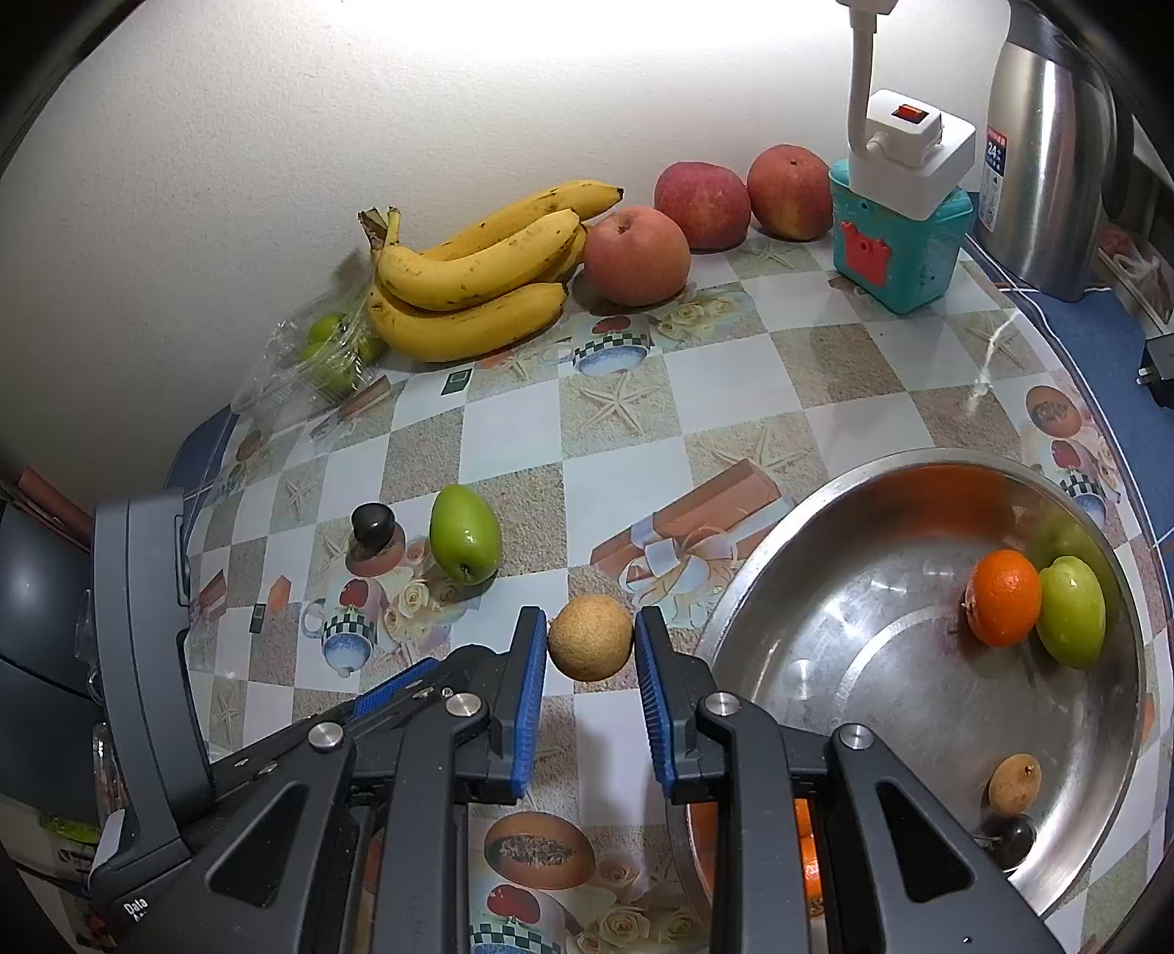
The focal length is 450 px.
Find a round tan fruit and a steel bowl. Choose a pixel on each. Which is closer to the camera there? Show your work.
Round tan fruit: at (591, 637), depth ≈ 12.1 cm
Steel bowl: at (778, 544), depth ≈ 15.8 cm
Depths: 12.1 < 15.8
Closer to the camera: round tan fruit
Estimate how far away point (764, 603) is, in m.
0.159
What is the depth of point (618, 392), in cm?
25.6
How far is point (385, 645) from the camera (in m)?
0.231
